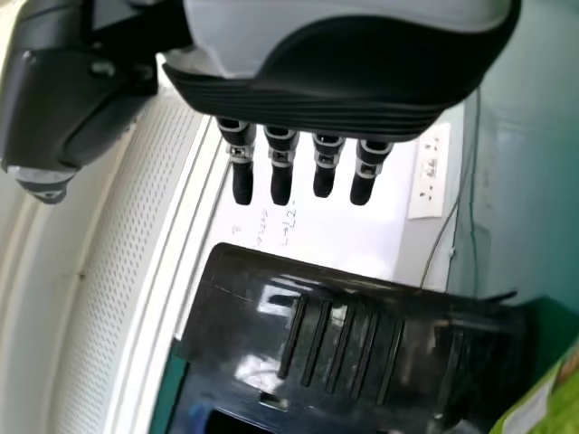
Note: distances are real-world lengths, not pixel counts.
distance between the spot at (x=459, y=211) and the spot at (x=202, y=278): 61.4 cm.
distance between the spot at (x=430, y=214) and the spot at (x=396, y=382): 57.8 cm.
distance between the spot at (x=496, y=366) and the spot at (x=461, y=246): 50.4 cm.
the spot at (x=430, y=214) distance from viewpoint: 72.6 cm.
